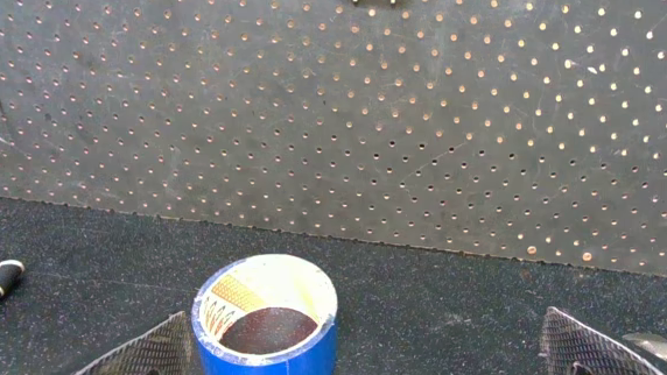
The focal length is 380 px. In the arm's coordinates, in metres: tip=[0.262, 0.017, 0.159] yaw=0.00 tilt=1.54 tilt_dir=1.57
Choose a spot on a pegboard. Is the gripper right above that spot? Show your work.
Pegboard: pixel (402, 138)
Spot straight below the gripper: below the picture
Error right in the picture ≈ 0.030 m
Error up in the picture ≈ 0.242 m
Picture right, in the arm's axes = (cos(yaw), sin(yaw)) = (cos(0.00), sin(0.00)) = (1.000, 0.000)
Picture up, in the arm's axes = (-sin(yaw), cos(yaw)) = (0.000, 1.000)
Move = error right × picture right + error up × picture up = 0.030 × (1.000, 0.000) + 0.242 × (0.000, 1.000) = (0.030, 0.242) m
Target = tip + move = (0.262, 0.017) + (0.030, 0.242) = (0.292, 0.259) m
Length of the move = √(0.030² + 0.242²) = 0.244 m
Lined up (within 0.02 m)? 0.244 ≥ 0.02, so no
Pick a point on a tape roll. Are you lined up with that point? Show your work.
Tape roll: pixel (267, 331)
Spot straight below the gripper: below the picture
Error right in the picture ≈ -0.065 m
Error up in the picture ≈ 0.121 m
Picture right, in the arm's axes = (cos(yaw), sin(yaw)) = (cos(0.00), sin(0.00)) = (1.000, 0.000)
Picture up, in the arm's axes = (-sin(yaw), cos(yaw)) = (0.000, 1.000)
Move = error right × picture right + error up × picture up = -0.065 × (1.000, 0.000) + 0.121 × (0.000, 1.000) = (-0.065, 0.121) m
Target = tip + move = (0.262, 0.017) + (-0.065, 0.121) = (0.197, 0.138) m
Length of the move = √((-0.065)² + 0.121²) = 0.137 m
Lined up (within 0.02 m)? 0.137 ≥ 0.02, so no
